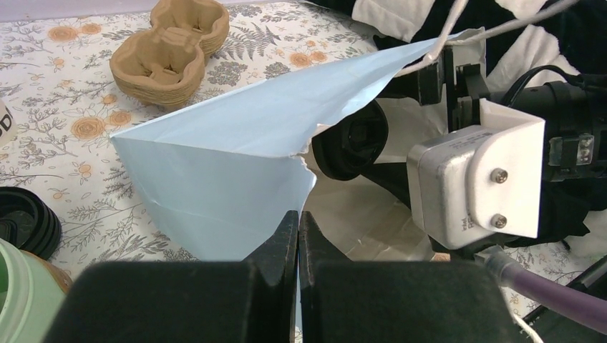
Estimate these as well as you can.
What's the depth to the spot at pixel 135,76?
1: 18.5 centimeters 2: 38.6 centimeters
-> 2
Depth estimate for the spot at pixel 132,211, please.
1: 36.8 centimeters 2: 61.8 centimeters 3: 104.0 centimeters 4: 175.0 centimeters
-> 1
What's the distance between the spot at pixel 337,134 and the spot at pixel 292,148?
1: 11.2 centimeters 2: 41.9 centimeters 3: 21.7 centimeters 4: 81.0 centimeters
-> 1
